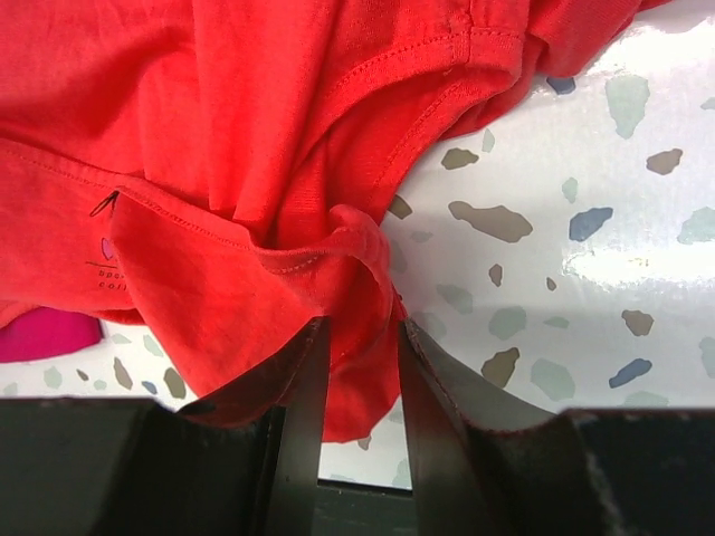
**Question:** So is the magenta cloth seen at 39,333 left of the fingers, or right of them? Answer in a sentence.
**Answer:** To line up with the magenta cloth seen at 39,333, the gripper must shift left.

